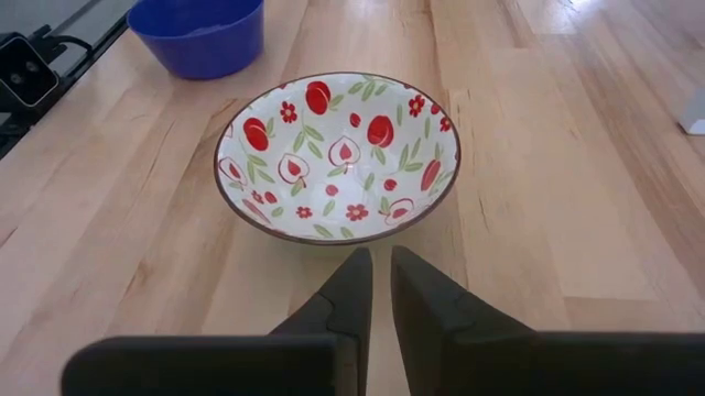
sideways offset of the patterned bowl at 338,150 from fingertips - Left 19 mm
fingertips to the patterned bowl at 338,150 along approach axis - 130 mm
